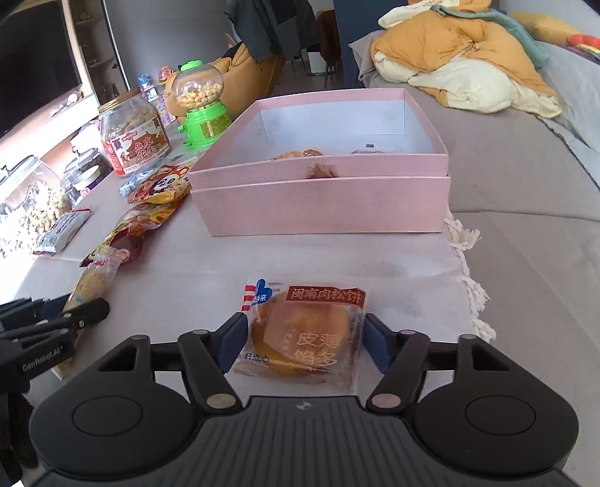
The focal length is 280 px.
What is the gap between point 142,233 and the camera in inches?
9.80

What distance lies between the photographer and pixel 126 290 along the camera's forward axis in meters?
0.214

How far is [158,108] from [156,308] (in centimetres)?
316.3

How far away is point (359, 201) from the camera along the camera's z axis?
19.4 cm

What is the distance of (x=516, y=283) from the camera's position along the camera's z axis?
0.769 feet

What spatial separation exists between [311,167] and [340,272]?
0.245 ft

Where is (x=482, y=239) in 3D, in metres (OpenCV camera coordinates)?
(0.221, -0.016, 0.296)

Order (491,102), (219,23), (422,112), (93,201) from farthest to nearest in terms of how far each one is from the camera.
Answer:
(219,23), (491,102), (93,201), (422,112)

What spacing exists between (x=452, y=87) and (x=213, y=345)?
818mm

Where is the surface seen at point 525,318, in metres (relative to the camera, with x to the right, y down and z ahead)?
(0.214, 0.064, 0.202)

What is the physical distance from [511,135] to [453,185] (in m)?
0.280

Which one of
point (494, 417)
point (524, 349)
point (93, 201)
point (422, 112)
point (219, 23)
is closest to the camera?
point (494, 417)

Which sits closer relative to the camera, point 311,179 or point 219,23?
point 311,179

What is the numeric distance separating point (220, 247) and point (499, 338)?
0.261 meters

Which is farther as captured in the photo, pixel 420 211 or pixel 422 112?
pixel 422 112

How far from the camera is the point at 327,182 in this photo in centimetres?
18.7

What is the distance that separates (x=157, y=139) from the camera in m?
0.406

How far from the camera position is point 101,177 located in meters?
0.528

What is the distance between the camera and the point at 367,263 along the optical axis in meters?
0.194

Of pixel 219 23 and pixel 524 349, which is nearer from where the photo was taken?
pixel 524 349

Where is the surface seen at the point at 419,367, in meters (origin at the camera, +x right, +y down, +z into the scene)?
(0.031, 0.031, 0.067)

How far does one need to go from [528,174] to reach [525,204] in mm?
90

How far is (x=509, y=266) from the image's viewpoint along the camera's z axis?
252mm
